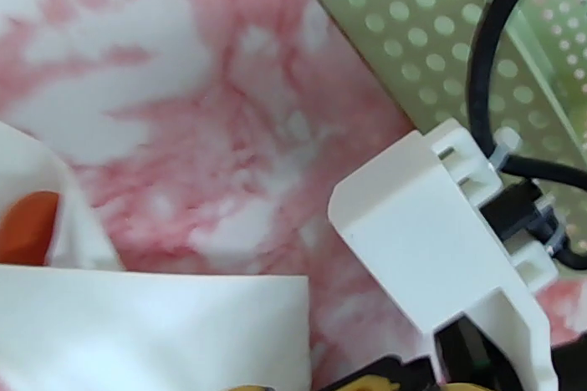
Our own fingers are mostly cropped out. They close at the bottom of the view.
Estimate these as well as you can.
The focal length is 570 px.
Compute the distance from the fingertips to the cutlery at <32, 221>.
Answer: Measured from the fingertips, the cutlery at <32, 221> is 104 millimetres away.
